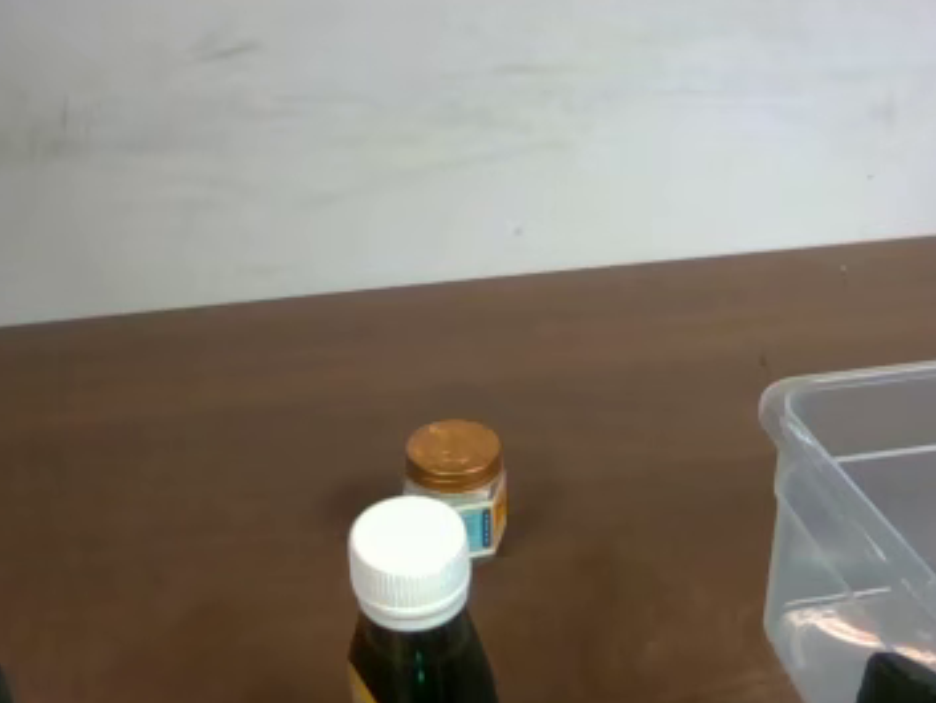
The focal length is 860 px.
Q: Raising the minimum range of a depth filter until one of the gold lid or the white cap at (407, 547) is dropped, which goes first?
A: the white cap
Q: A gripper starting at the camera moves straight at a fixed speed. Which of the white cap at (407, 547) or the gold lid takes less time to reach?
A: the white cap
